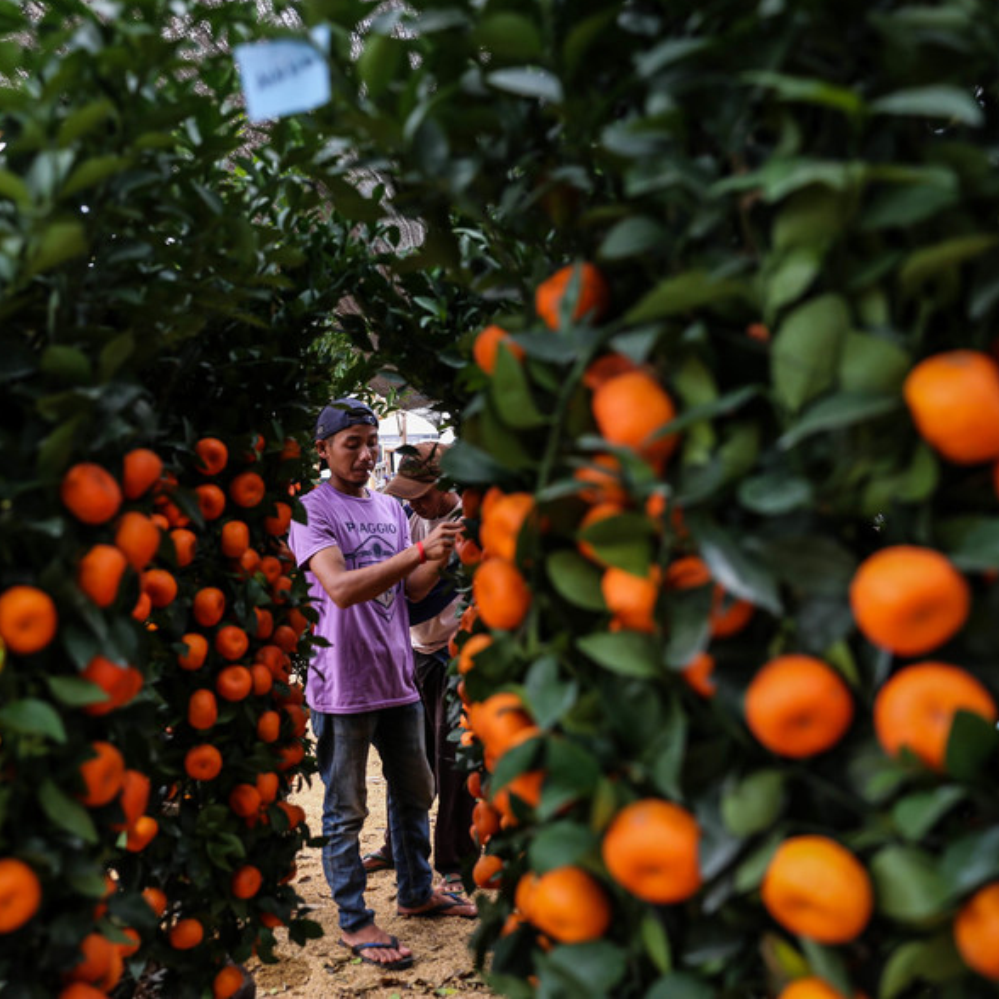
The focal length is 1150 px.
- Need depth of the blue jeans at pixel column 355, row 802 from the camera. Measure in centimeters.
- 325.3 cm
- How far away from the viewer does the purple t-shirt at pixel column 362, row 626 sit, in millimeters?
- 3338 mm
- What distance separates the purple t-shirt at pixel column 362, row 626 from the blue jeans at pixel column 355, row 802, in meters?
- 0.496 m
